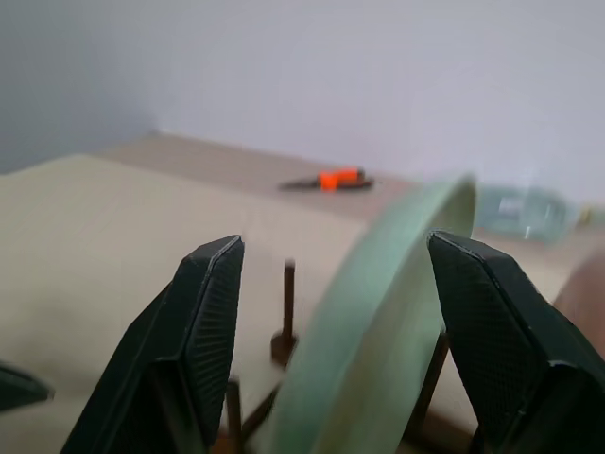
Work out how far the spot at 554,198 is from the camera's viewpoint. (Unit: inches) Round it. 22
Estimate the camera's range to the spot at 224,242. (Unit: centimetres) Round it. 9
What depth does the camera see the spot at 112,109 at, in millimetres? 858
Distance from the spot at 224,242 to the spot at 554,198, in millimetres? 627
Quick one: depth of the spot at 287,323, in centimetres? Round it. 28
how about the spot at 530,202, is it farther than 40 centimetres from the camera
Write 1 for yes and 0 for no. 1
